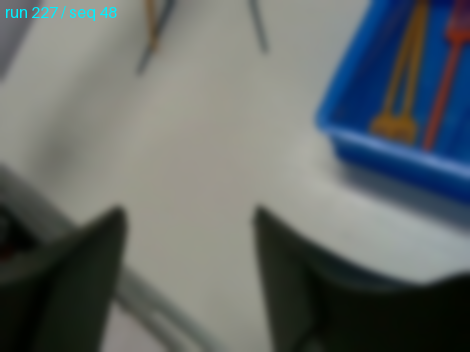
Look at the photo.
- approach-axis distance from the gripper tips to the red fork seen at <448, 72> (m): 0.177
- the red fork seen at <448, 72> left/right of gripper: right
